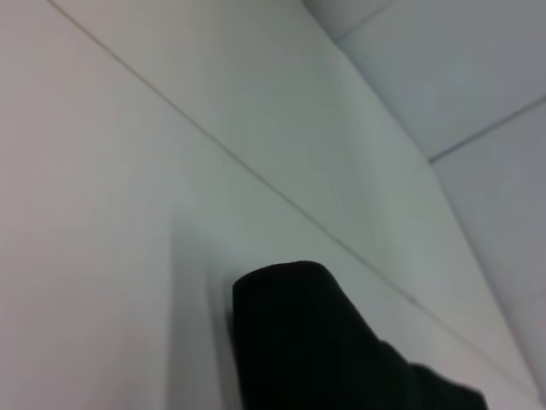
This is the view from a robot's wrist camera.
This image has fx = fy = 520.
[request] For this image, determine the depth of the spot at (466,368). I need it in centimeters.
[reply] 55.4
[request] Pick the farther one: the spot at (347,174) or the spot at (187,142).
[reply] spot at (347,174)
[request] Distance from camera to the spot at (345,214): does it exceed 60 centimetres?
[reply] nope
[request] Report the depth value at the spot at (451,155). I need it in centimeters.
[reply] 106.8
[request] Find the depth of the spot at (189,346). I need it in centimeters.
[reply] 22.2
